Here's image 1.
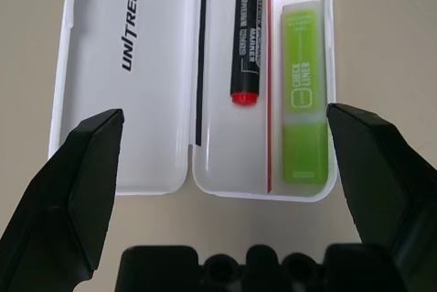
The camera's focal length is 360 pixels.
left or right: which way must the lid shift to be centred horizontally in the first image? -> Right
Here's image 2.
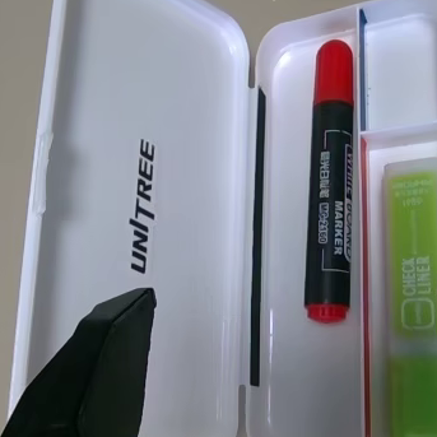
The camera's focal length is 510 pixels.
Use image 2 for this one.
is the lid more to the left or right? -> Left
